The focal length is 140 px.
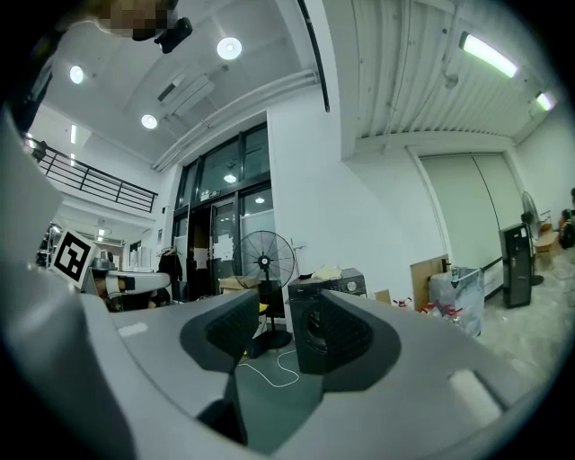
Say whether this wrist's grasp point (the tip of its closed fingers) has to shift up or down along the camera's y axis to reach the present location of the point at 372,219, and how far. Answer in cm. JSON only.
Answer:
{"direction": "up", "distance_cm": 13.0}

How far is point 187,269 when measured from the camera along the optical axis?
8.934 feet

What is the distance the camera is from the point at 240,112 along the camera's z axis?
9.032 ft

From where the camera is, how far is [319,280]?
3.109 feet

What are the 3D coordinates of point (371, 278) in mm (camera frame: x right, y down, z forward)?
(1015, 637, 1434)

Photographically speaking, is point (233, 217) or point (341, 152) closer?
point (341, 152)

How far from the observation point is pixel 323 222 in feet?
5.757

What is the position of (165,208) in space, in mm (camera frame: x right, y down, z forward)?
(-3619, -500, 3195)

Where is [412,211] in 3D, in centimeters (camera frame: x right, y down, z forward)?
(162.9, -18.5, 139.2)

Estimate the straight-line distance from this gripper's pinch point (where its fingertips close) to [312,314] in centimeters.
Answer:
105.6

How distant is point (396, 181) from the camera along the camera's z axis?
4.993 feet

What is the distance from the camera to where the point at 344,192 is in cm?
173.3

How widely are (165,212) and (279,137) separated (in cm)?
375.4

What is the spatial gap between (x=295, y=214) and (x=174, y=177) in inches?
165.50

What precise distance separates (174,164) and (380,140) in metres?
5.631

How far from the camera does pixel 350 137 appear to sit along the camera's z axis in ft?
4.677

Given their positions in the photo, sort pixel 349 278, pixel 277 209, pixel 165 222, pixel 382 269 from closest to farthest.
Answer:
1. pixel 349 278
2. pixel 382 269
3. pixel 277 209
4. pixel 165 222

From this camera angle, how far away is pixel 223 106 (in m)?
2.808

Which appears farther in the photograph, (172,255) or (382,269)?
(172,255)

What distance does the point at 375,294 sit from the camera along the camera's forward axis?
134.7cm

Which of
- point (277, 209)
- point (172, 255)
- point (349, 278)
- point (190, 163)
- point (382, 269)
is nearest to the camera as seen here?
point (349, 278)

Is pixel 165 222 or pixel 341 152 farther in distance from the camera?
pixel 165 222

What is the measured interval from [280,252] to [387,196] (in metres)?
1.615

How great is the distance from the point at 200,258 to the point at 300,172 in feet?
9.754

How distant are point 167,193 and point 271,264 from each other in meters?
4.124

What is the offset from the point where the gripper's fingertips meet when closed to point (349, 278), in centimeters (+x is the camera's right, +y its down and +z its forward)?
(44.2, 32.7, 77.4)

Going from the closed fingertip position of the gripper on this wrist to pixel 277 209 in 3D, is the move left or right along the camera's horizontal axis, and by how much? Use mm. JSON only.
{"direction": "left", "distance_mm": 154}
